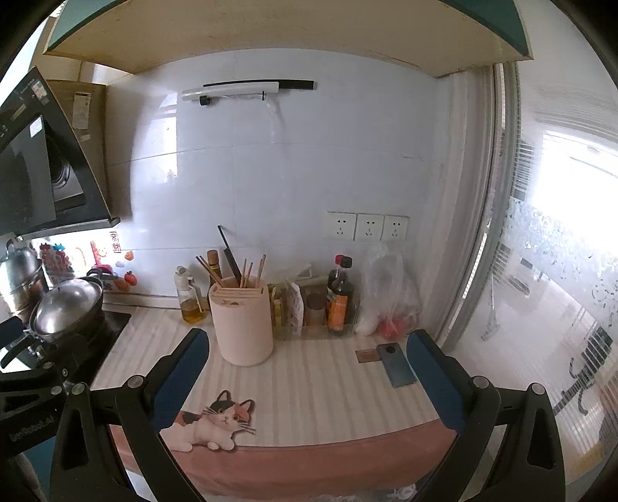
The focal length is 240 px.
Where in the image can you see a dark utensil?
[228, 249]

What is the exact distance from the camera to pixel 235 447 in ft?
1.116

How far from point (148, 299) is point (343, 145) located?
0.778 meters

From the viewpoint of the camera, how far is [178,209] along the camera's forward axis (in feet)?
1.877

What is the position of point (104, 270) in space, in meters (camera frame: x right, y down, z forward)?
(-0.724, 0.031, 0.620)

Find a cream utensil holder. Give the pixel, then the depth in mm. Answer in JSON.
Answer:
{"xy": [242, 323], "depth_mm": 474}

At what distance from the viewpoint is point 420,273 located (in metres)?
0.678

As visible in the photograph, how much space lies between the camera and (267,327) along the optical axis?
53.0cm

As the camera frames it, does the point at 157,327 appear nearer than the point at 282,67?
No

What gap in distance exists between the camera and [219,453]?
32.1cm

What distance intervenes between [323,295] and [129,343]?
0.602m

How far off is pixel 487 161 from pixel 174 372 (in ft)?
2.112

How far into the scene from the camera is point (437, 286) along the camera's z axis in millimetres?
603

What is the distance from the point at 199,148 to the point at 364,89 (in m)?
0.440

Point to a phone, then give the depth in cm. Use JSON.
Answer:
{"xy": [396, 365], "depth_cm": 54.6}

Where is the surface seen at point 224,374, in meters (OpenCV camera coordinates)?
(-0.200, 0.271, 0.506)

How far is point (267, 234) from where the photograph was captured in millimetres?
636

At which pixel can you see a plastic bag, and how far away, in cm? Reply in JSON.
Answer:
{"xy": [390, 294], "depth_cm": 59.4}

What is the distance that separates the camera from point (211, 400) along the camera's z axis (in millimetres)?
433
